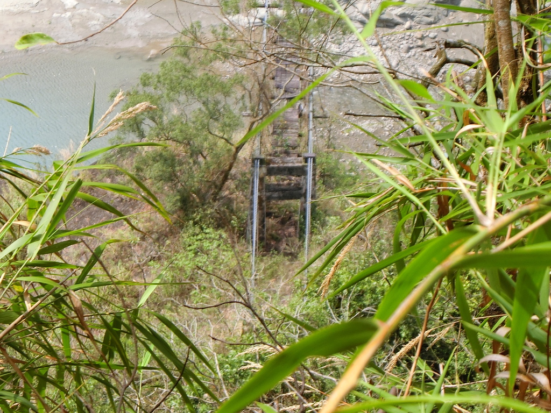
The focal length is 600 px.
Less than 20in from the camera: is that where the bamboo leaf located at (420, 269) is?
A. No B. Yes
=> A
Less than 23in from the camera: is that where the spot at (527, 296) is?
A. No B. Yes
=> A
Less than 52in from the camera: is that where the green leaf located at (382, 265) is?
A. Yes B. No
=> A
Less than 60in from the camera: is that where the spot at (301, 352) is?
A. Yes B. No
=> A
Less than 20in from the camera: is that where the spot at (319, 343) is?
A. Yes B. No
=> B
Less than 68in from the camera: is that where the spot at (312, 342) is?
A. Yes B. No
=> A
